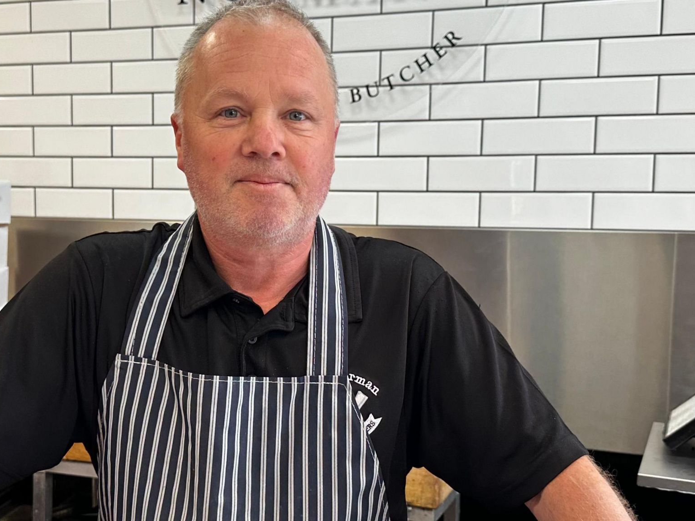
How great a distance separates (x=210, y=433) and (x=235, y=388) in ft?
0.26

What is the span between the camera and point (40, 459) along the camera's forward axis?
3.97ft

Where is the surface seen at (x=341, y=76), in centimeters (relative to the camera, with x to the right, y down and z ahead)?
(-2, -55, 214)

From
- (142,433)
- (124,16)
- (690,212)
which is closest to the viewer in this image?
(142,433)

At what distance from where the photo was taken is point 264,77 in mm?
1205

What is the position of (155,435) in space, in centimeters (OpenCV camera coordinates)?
(-31, 28, 115)

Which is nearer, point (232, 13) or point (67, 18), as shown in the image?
point (232, 13)

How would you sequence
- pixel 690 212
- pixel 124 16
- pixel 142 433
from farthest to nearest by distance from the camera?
pixel 124 16 > pixel 690 212 > pixel 142 433

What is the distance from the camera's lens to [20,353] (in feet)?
3.87

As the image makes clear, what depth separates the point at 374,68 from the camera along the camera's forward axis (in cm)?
211

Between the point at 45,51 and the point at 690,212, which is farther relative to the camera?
the point at 45,51

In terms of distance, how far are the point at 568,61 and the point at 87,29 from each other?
1500mm

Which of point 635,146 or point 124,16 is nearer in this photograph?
point 635,146

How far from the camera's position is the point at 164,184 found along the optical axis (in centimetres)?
229

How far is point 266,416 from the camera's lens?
3.72 ft

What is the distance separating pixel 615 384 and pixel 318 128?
1.19 m

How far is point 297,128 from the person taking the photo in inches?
48.5

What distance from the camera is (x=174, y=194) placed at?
7.50 ft

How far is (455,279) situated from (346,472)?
100cm

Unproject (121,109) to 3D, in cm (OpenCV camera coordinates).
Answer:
(-73, -49, 231)

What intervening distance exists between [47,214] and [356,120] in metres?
1.10

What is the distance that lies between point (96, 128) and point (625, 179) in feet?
5.32

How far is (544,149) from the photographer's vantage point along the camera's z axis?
1.99 meters
